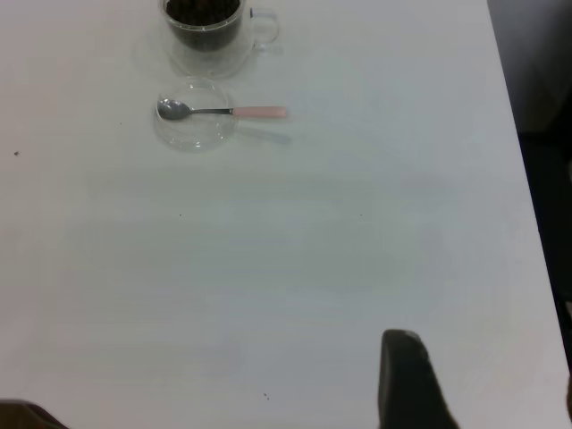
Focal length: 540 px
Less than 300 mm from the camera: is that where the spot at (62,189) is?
no
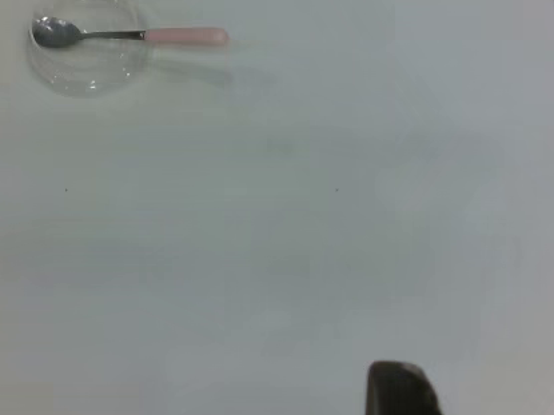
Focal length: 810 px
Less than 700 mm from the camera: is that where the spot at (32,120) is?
yes
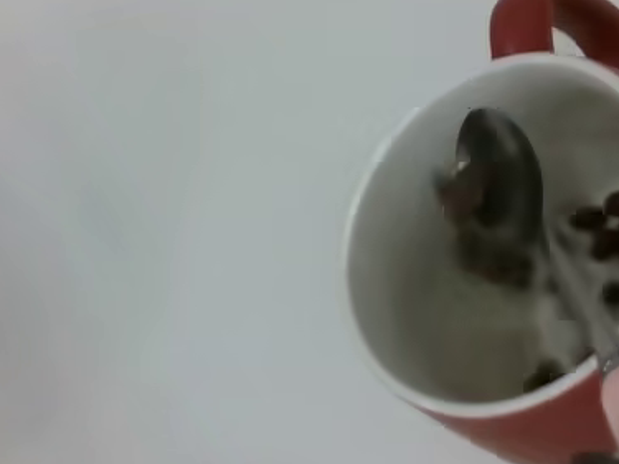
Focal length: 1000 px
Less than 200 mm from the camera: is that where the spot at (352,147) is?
no
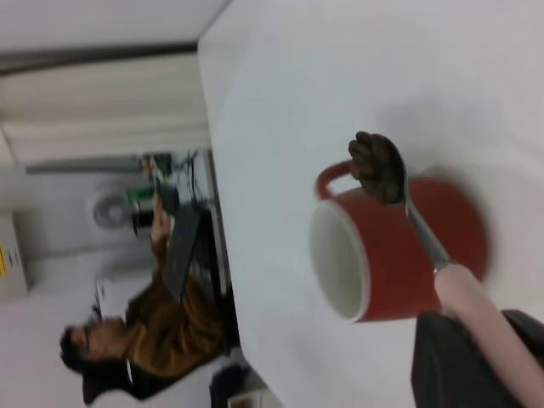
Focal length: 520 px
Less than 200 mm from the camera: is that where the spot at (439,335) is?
yes
